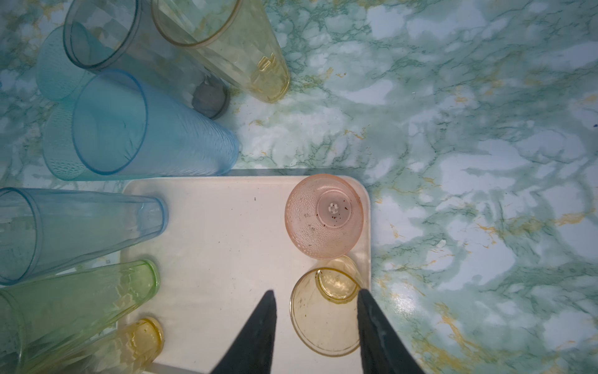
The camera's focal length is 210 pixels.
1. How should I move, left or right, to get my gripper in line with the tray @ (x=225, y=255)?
left
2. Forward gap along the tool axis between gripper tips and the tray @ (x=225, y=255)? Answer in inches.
6.4 in
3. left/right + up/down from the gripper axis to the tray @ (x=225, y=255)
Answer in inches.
5.0 in left / 5.3 in down
